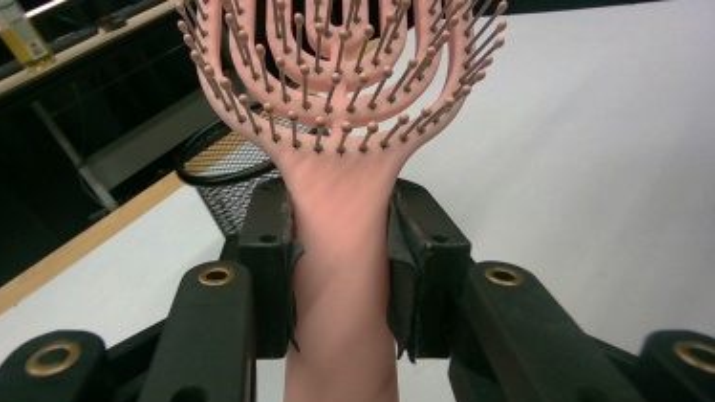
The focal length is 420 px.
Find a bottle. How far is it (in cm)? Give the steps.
Pixel: (29, 48)
Opposite edges: (7, 42), (32, 24)
Size in pixels = √((32 - 7)² + (42 - 24)²) = 31 px
Real size ≈ 7.6 cm
Depth = focal length × real size / size in pixels = 420 × 7.6 / 31 = 103.0 cm
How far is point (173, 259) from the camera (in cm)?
34.1
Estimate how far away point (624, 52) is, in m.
0.36
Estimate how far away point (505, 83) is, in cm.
38.4
